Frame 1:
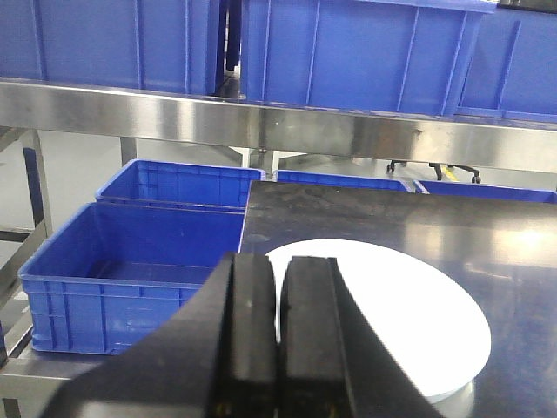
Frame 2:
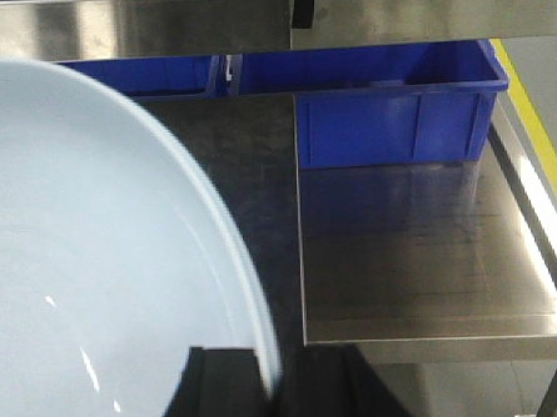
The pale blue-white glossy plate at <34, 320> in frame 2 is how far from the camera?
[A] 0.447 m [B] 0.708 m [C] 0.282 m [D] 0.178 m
D

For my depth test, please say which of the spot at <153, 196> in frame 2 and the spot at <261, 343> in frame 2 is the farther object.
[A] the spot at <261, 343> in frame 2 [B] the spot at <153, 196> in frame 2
B

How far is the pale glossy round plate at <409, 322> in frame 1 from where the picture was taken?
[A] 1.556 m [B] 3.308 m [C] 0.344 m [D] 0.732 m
C

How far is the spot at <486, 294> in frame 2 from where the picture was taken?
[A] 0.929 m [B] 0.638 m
A

